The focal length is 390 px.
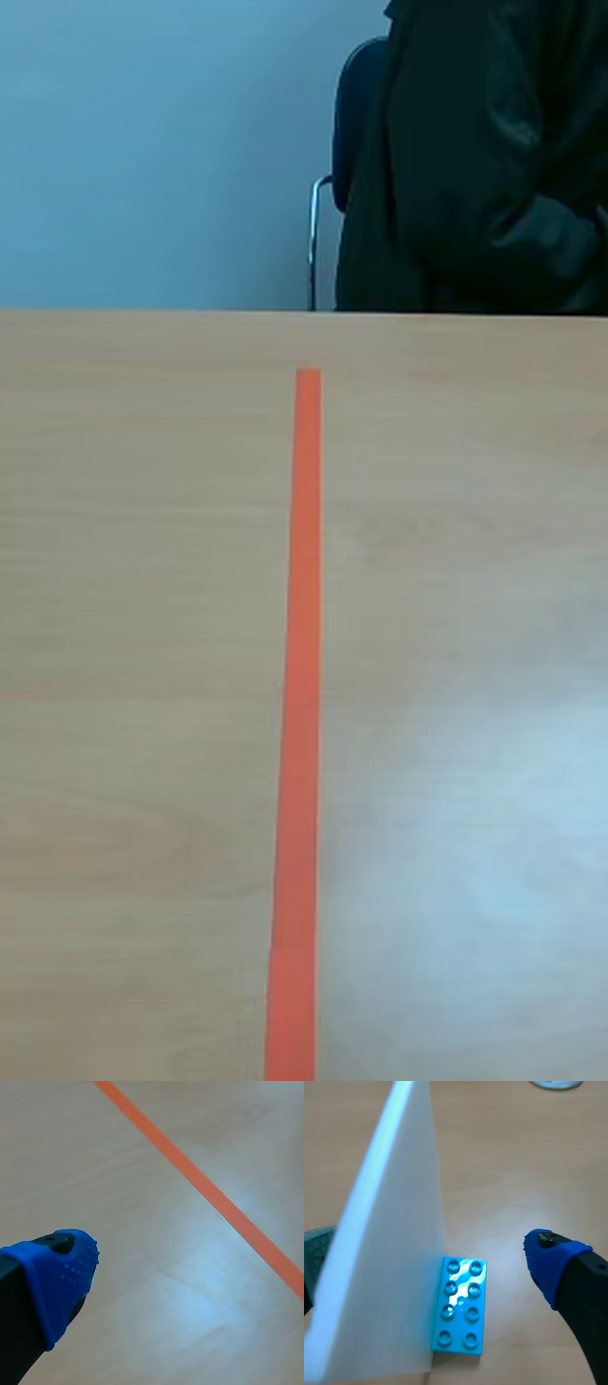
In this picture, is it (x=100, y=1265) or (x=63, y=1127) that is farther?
(x=63, y=1127)

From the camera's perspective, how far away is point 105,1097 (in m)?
0.53

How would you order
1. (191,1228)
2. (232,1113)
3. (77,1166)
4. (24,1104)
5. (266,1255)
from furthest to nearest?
(24,1104), (232,1113), (77,1166), (191,1228), (266,1255)

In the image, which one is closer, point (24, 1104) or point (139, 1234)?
point (139, 1234)

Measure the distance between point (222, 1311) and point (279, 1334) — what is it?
0.165 ft

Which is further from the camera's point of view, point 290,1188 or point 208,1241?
point 290,1188

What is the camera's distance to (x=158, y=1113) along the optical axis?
0.50 metres

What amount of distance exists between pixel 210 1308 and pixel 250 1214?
0.11 m

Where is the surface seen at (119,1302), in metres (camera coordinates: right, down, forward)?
(-0.027, 0.060, 0.340)

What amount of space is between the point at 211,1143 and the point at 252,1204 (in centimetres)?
10.9

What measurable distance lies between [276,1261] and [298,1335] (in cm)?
7.4

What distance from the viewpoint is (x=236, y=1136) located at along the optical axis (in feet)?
1.52

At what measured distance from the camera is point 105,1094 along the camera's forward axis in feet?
1.77

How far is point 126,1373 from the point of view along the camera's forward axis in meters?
0.30

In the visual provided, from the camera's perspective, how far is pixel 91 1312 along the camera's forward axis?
33.7 centimetres

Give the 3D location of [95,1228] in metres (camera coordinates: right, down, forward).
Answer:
(-0.054, -0.004, 0.393)

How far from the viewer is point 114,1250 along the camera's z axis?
1.229ft

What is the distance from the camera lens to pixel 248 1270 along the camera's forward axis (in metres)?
0.34

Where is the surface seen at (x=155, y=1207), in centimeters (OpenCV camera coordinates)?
(0.5, -2.6, 40.2)

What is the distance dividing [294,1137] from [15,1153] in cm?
33.3

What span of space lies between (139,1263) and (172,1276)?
0.110 ft

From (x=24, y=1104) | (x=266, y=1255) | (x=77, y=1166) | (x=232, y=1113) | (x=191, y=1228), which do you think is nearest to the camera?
(x=266, y=1255)

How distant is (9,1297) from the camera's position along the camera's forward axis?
8.7cm
